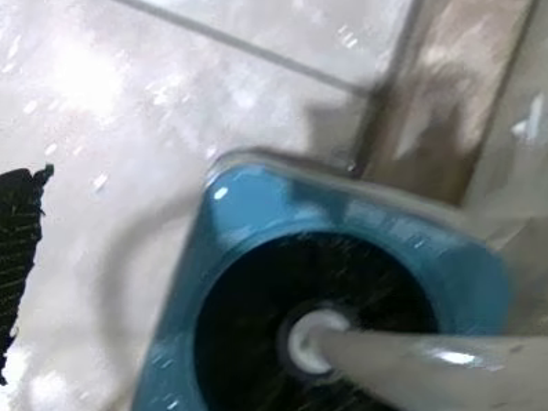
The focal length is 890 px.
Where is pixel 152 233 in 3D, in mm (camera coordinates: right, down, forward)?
(-60, 14, 445)

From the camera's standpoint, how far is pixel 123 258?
44.4 cm

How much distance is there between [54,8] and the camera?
1.422ft

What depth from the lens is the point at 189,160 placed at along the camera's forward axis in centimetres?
44.4

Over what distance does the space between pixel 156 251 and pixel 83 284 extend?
40 mm

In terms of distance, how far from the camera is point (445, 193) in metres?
0.409

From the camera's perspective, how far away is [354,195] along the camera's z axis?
0.919 feet

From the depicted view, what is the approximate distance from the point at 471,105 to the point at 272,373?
0.595ft

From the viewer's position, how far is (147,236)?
0.445m

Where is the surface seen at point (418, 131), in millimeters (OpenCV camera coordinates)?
(67, -33, 408)

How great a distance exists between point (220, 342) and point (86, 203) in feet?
0.597

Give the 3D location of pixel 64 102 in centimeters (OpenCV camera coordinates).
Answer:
(-10.1, -4.9, 43.7)

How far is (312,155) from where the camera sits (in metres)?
0.448

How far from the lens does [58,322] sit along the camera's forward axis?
1.455 feet

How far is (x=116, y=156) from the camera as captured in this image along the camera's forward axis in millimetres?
441

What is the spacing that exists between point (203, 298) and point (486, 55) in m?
0.203
